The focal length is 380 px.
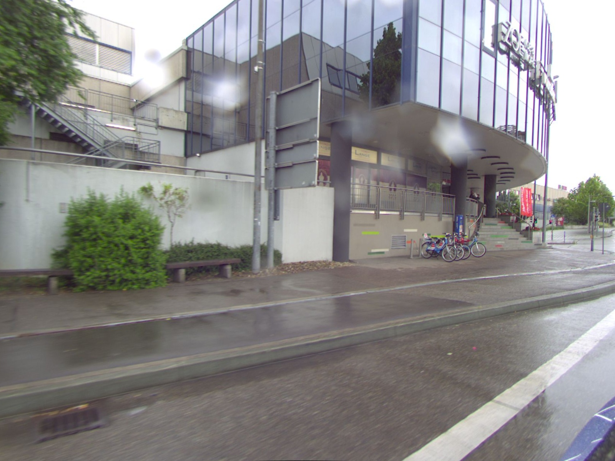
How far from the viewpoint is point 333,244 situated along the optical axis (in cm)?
1399

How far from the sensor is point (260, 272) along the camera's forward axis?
10.9 meters

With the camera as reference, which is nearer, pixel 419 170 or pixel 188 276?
pixel 188 276

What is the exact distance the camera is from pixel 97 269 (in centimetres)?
775

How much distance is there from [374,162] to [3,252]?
48.5ft

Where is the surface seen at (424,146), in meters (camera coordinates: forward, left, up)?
(18.58, -5.69, 3.90)

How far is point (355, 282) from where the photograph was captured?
981 centimetres

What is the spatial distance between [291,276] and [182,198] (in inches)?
144

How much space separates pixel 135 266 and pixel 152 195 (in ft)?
7.70

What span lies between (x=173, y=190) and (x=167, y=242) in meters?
1.54

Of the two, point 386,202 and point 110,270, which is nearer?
point 110,270

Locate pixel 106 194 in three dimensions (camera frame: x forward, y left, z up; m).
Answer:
(9.33, 4.97, 0.86)

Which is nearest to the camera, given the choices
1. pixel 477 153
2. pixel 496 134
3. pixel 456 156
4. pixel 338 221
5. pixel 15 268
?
pixel 15 268

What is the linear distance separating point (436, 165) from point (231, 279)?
17.4m

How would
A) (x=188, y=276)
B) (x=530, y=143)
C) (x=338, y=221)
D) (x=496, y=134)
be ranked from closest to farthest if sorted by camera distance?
(x=188, y=276), (x=338, y=221), (x=496, y=134), (x=530, y=143)

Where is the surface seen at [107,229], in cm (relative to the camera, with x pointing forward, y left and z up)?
(805, 425, 3)

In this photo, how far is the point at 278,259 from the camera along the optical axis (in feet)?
40.0

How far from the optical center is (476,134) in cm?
1576

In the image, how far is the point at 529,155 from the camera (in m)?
20.4

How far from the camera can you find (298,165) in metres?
10.9

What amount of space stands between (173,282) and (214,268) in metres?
1.83

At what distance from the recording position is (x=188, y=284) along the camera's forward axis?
8.90m

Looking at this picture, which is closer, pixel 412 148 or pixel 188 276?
pixel 188 276
